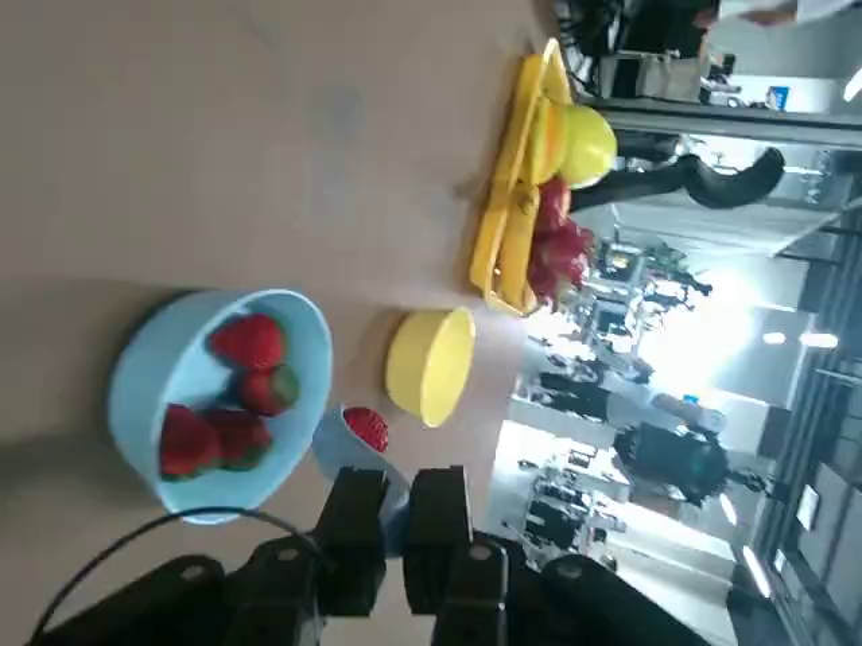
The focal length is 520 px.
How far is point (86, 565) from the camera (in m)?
0.226
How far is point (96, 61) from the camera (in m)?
0.198
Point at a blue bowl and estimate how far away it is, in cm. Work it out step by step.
Location: (216, 400)
Edge pixels: (105, 404), (327, 396)
Apparent size = √((327 - 105)² + (404 - 396)²) = 222 px
True size ≈ 11.5 cm
Depth = focal length · true size / apparent size = 520 · 11.5 / 222 = 26.9 cm
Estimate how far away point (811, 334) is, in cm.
558.5
